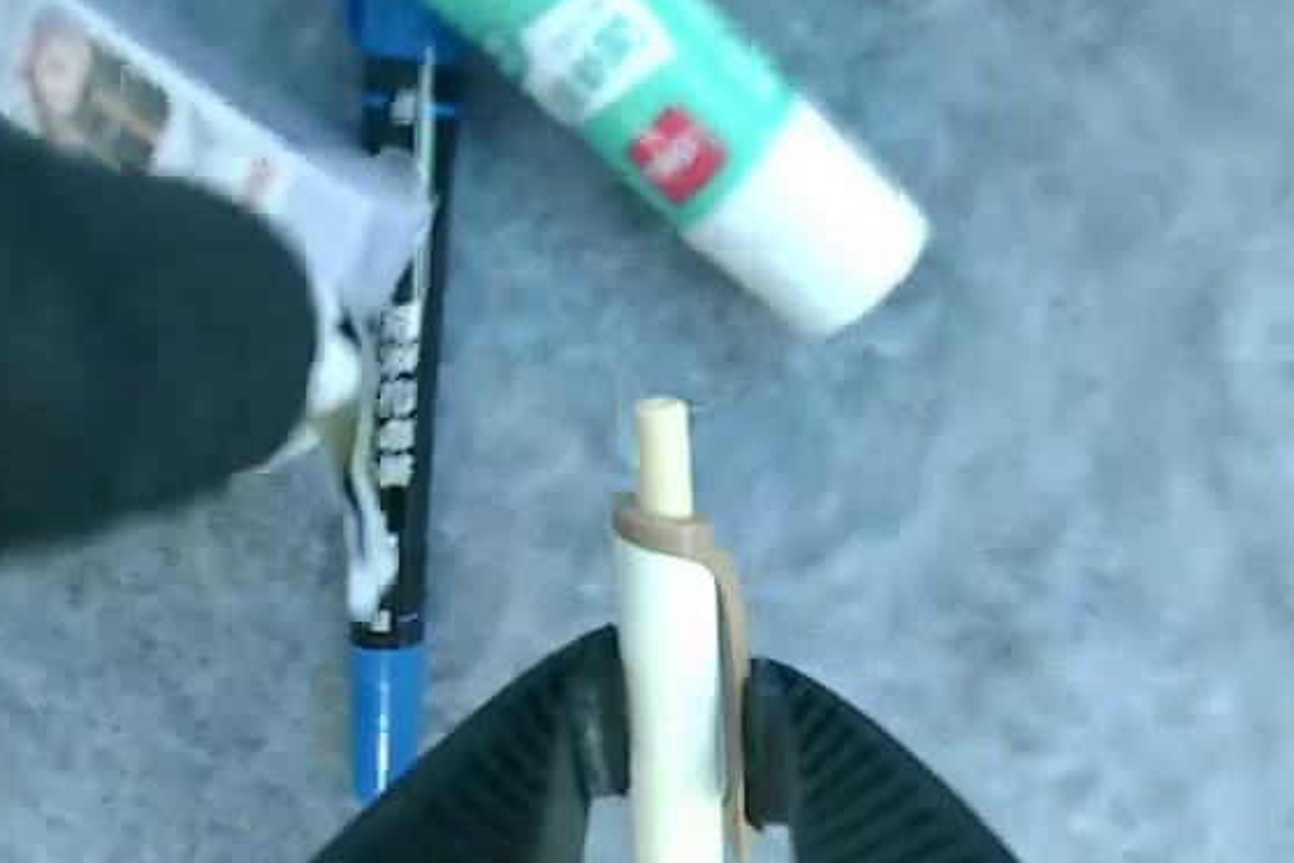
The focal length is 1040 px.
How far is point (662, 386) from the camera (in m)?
0.142
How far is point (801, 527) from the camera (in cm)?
14.8
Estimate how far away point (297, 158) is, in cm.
10.9
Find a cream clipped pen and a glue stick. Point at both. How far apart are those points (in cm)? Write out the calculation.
Cream clipped pen: pixel (662, 567), depth ≈ 11.7 cm
Glue stick: pixel (636, 89), depth ≈ 10.8 cm
Gap in the image plane ≈ 5.0 cm
Depth gap = 11.7 - 10.8 = 0.9 cm
Straight-line distance = √(gap in the image plane² + depth gap²) = √(5.0² + 0.9²) = 5.1 cm
